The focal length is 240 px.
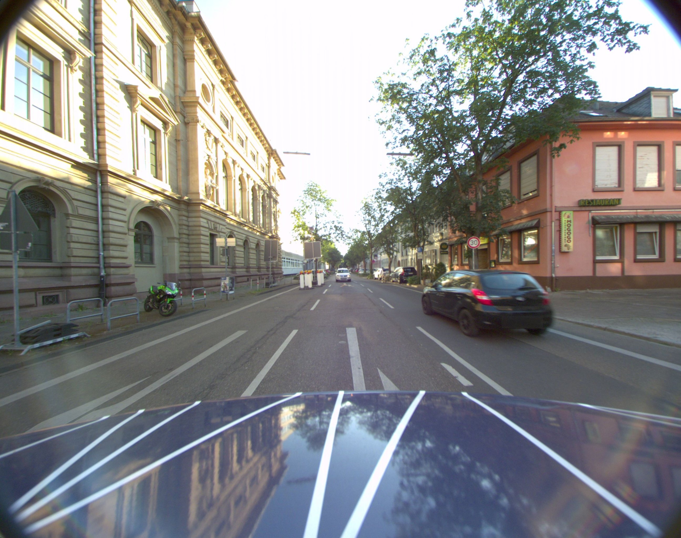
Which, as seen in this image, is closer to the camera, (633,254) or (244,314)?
(244,314)

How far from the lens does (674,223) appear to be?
11712mm

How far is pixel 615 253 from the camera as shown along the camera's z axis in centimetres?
1217

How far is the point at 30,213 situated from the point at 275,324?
9356mm

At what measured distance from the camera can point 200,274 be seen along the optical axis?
14703mm

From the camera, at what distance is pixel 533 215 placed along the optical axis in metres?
12.9

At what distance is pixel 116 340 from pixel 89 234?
6.65 m

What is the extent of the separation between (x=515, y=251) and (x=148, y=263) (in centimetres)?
2095

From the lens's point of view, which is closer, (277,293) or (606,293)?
(606,293)

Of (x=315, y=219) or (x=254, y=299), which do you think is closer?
(x=254, y=299)

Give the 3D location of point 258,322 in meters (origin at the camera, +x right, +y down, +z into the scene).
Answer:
(-2.68, 1.64, 7.74)

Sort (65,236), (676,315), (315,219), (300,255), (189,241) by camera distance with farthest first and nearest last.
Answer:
(300,255)
(315,219)
(189,241)
(65,236)
(676,315)

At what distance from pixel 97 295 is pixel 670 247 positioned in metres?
26.6

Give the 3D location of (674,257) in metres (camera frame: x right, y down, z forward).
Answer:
(16.84, -0.69, 12.09)

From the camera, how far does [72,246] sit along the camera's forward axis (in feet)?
29.3

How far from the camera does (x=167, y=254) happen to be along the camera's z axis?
45.2ft

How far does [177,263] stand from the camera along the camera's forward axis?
14.1 meters

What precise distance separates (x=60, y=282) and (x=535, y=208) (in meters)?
21.4

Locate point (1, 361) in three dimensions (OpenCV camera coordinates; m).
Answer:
(-6.32, 1.67, 4.44)

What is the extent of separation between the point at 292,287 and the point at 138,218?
42.5 ft

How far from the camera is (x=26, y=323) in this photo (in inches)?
289

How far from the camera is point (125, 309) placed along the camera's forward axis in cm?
979

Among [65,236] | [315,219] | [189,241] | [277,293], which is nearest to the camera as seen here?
[65,236]
